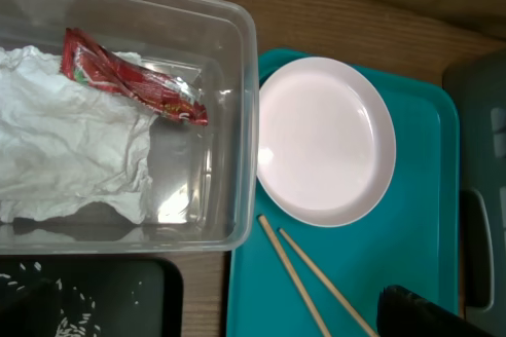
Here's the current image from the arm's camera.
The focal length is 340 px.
offset from gripper axis to the red wrapper at <92, 66> (millimeters; count left and up as positive) = +109, +35
the red wrapper at <92, 66> approach-axis distance ahead of gripper (millimeters) = 225
